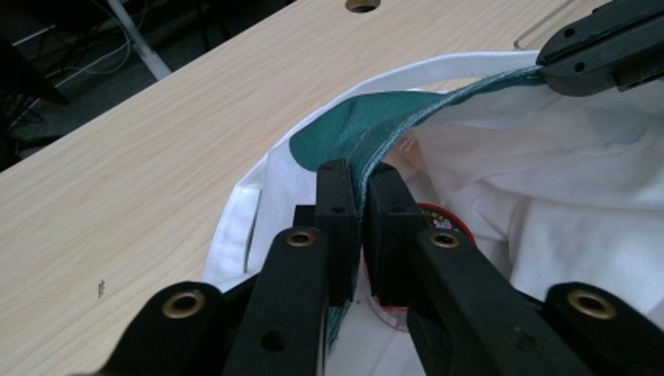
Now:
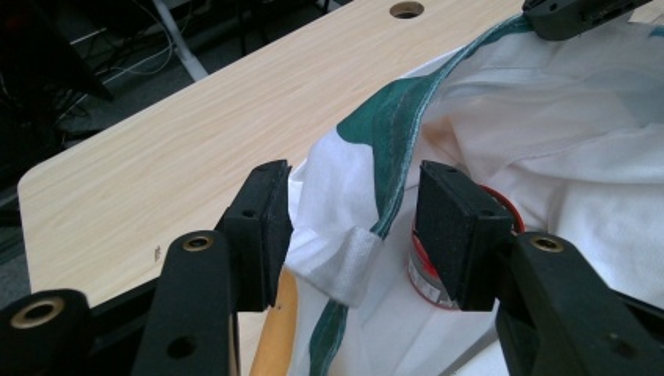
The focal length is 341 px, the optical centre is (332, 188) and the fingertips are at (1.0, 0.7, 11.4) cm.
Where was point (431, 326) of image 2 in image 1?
[392, 352]
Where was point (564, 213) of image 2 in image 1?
[526, 229]
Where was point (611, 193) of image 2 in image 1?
[573, 211]
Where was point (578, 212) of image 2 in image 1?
[540, 228]
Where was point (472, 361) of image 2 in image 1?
out of view
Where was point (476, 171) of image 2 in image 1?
[442, 184]
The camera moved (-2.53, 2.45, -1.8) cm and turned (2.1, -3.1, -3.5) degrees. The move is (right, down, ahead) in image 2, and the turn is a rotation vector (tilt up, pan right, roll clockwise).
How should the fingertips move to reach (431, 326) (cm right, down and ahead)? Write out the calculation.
In image 1: (392, 352)
Lens distortion: small
Corrected for the turn = (392, 352) rotated by (-2.1, 3.1, 3.5) degrees = (402, 374)
Disparity in y = 374 − 326 = 48 px
Pixels from centre = 374 − 188 = 186 px
Depth = (focal length × move down − pixels from centre × move ahead) ÷ disparity = (341 × 2.45 − 186 × (-1.8)) ÷ 48 = (835.45 − (-334.8)) ÷ 48 = 1170.25 ÷ 48 = 24.4 cm
Right of the camera ≈ 7.2 cm
Down from the camera ≈ 10.0 cm
Offset = (right, down, depth) − fingertips = (7.2, 10.0, 24.4) − (1.0, 0.7, 11.4) = (6.2, 9.3, 13.0) cm
Between the fingers? no
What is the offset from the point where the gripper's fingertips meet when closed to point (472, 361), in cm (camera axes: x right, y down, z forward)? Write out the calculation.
In image 1: out of view, so can't triangulate
Depth ≈ 21.8 cm
Right of the camera = (x − centre x) × depth ÷ focal length = (472 − 332) × 21.8 ÷ 341 = 9.0 cm
Down from the camera = (y − centre y) × depth ÷ focal length = (361 − 188) × 21.8 ÷ 341 = 11.1 cm
Offset = (right, down, depth) − fingertips = (9.0, 11.1, 21.8) − (1.0, 0.7, 11.4) = (8.0, 10.4, 10.4) cm
Between the fingers? no
